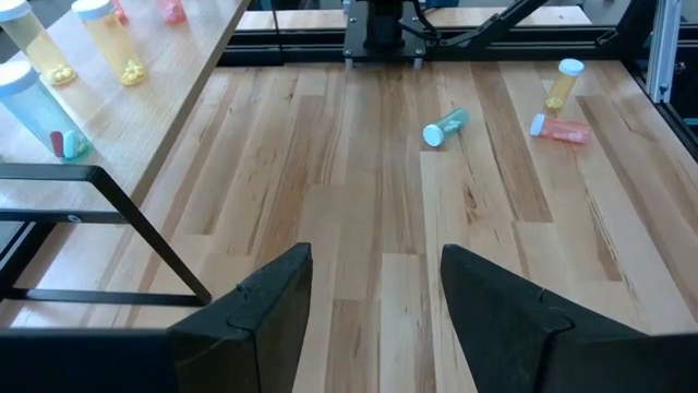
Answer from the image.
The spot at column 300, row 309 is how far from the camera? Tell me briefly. Close to 8.6 centimetres.
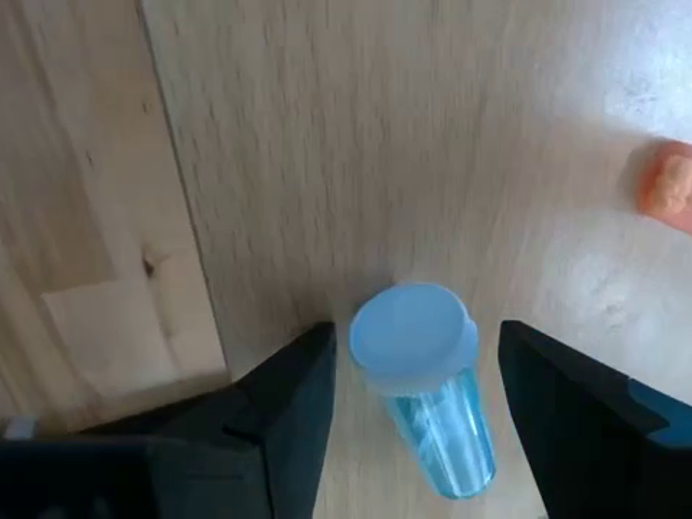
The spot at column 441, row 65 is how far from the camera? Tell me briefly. Close to 8.9 centimetres.
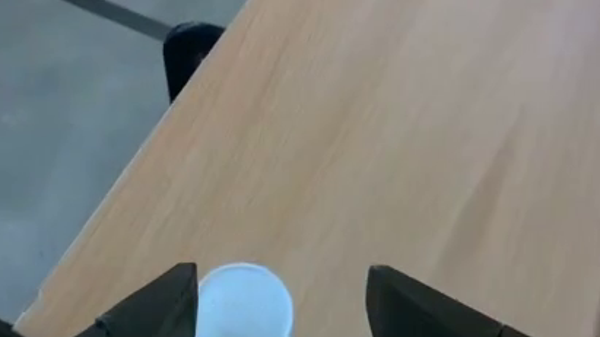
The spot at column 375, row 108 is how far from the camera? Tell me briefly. Close to 21.5 centimetres.
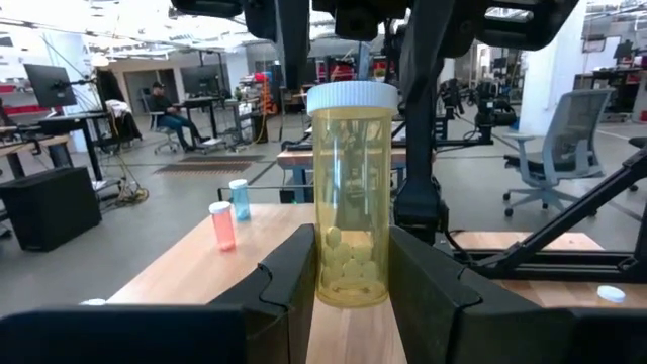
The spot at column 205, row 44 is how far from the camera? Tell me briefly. Close to 514.4 centimetres.
